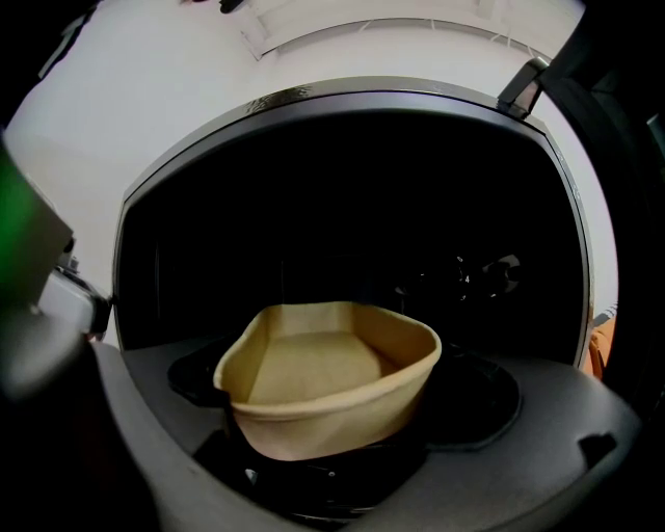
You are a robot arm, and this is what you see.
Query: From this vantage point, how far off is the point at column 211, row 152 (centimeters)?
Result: 5.9
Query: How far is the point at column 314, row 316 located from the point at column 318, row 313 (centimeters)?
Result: 0.6
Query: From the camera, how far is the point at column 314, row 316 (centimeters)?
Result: 16.9
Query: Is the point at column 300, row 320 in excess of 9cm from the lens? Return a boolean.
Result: True
